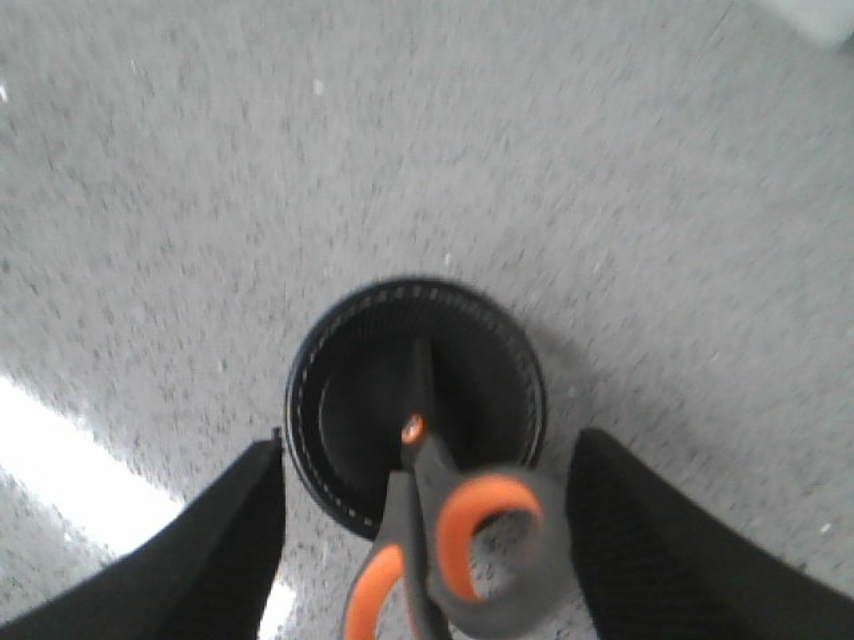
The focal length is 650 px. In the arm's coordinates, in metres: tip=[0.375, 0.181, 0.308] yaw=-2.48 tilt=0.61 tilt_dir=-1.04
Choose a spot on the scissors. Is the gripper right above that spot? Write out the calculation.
Scissors: pixel (461, 547)
Where the gripper would land: (419, 480)
Offset right in the image ~ 0.007 m
Offset up in the image ~ -0.013 m
Image right, in the arm's axes = (cos(yaw), sin(yaw)) = (cos(-2.48), sin(-2.48)) = (-0.789, -0.614)
Image up, in the arm's axes = (-sin(yaw), cos(yaw)) = (0.614, -0.789)
Move = offset right * image right + offset up * image up = 0.007 * (-0.789, -0.614) + (-0.013) * (0.614, -0.789) = (-0.014, 0.006) m
Goal = tip + move = (0.375, 0.181) + (-0.014, 0.006) = (0.361, 0.187) m
Length of the move = sqrt((-0.014)**2 + 0.006**2) = 0.015 m
Lined up (within 0.02 m)? 0.015 < 0.02, so yes
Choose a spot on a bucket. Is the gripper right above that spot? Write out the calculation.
Bucket: pixel (335, 400)
Where the gripper would land: (419, 480)
Offset right in the image ~ -0.024 m
Offset up in the image ~ 0.028 m
Image right, in the arm's axes = (cos(yaw), sin(yaw)) = (cos(-2.48), sin(-2.48)) = (-0.789, -0.614)
Image up, in the arm's axes = (-sin(yaw), cos(yaw)) = (0.614, -0.789)
Move = offset right * image right + offset up * image up = -0.024 * (-0.789, -0.614) + 0.028 * (0.614, -0.789) = (0.036, -0.007) m
Goal = tip + move = (0.375, 0.181) + (0.036, -0.007) = (0.411, 0.174) m
Length of the move = sqrt(0.036**2 + (-0.007)**2) = 0.037 m
Lined up (within 0.02 m)? 0.037 >= 0.02, so no
